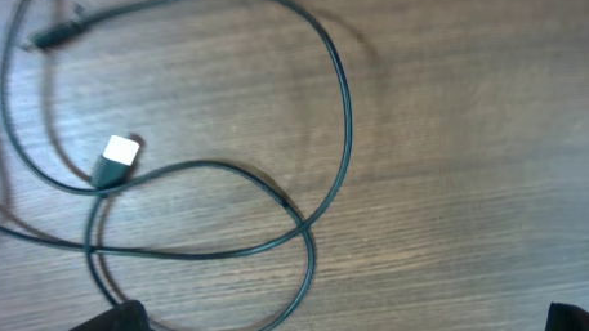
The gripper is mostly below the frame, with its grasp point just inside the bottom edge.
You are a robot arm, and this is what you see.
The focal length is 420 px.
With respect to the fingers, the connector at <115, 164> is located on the left.
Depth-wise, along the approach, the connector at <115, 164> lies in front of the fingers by 13.2 cm.
